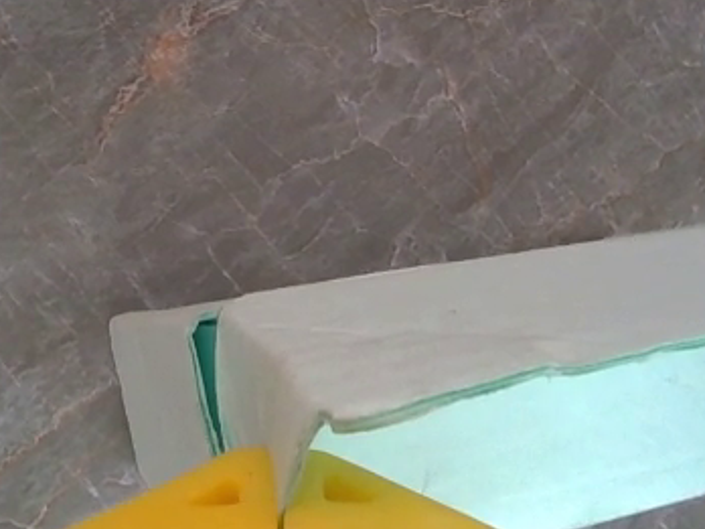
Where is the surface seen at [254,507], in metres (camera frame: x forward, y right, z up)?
(0.078, -0.010, -0.023)

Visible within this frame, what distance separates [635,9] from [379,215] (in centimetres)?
11.7

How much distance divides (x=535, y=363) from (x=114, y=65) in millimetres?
148

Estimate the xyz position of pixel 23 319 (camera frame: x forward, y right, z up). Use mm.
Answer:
(190, -81, -14)

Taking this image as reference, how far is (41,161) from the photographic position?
0.630 ft

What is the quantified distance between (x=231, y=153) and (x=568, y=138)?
109 mm

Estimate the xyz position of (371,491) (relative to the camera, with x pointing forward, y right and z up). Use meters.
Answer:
(0.083, 0.002, -0.023)

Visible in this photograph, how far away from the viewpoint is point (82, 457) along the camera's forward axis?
195mm

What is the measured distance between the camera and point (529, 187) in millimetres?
248

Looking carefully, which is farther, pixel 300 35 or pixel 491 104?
pixel 491 104

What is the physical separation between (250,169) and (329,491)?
14.1cm

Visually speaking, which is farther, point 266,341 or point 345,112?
point 345,112

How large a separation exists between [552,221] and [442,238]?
1.50 inches

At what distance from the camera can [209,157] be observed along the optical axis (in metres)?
0.209

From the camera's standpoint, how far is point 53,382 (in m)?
0.192

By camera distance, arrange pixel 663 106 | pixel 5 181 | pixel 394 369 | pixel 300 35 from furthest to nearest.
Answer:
pixel 663 106 → pixel 300 35 → pixel 5 181 → pixel 394 369

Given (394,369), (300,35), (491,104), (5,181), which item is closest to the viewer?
(394,369)

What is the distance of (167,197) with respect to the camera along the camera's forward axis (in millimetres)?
204

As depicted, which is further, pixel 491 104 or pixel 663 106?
pixel 663 106

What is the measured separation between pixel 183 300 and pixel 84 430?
0.040m

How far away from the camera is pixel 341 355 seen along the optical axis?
9.1 cm

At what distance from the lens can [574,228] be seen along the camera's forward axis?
0.254m

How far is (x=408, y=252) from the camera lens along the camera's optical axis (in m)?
0.231
